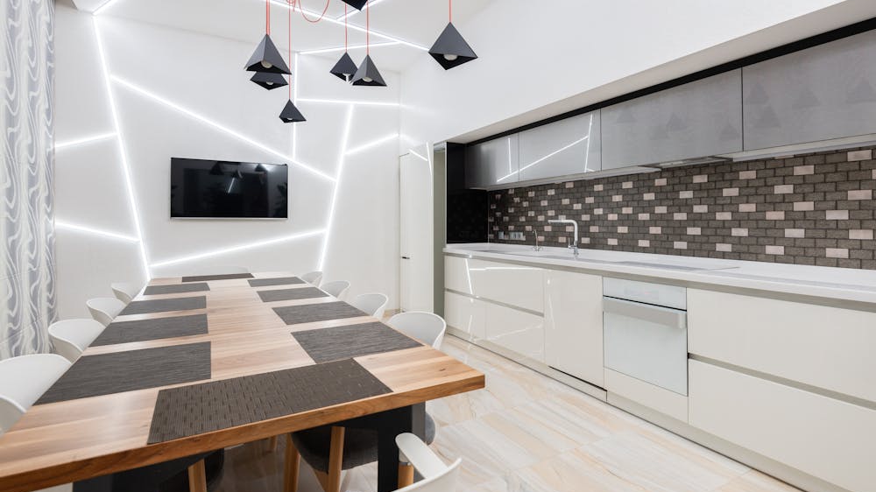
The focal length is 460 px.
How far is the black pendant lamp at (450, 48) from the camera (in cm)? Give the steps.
Endpoints: (447, 23), (476, 59)
Real size ~ 23.9 cm
Size in the image = sqrt((476 - 447)**2 + (59 - 23)**2) = 46 px
Distance = focal length * real size / size in the image = 460 * 23.9 / 46 = 239.0 cm
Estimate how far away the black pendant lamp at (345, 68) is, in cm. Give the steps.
Endpoints: (348, 52), (331, 74)
Real size ~ 17.0 cm
Size in the image = sqrt((348 - 331)**2 + (74 - 52)**2) = 28 px
Distance = focal length * real size / size in the image = 460 * 17.0 / 28 = 279.3 cm
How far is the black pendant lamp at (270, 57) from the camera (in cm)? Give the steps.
Endpoints: (245, 69), (290, 69)
Real size ~ 24.8 cm
Size in the image = 290 - 245 = 45 px
Distance = focal length * real size / size in the image = 460 * 24.8 / 45 = 253.5 cm
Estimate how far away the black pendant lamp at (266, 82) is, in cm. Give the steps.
Endpoints: (249, 80), (288, 83)
Real size ~ 24.7 cm
Size in the image = sqrt((288 - 249)**2 + (83 - 80)**2) = 39 px
Distance = focal length * real size / size in the image = 460 * 24.7 / 39 = 291.3 cm
